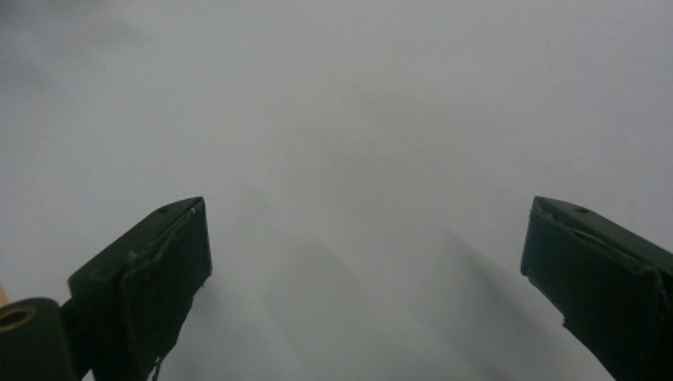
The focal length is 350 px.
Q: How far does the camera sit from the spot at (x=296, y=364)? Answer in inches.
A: approximately 4.1 in
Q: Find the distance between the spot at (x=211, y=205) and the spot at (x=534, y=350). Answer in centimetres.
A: approximately 11.8 cm
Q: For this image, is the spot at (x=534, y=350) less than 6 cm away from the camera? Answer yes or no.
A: no
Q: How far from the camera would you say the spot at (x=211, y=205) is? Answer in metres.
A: approximately 0.132 m
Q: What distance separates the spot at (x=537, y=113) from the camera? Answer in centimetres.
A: approximately 14.4 cm
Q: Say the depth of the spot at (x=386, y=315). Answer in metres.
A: approximately 0.109 m
